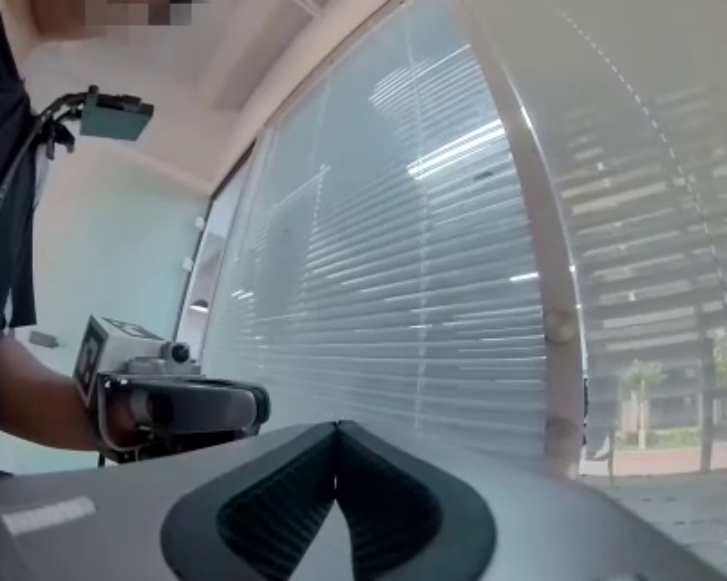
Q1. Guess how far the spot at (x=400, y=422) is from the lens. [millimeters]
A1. 337

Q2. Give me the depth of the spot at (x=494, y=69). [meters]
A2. 0.330

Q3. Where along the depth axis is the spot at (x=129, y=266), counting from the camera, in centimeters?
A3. 138.3

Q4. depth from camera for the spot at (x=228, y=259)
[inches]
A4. 37.9

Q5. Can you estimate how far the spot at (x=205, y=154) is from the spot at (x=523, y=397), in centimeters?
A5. 249.1

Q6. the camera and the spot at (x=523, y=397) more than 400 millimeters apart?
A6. no

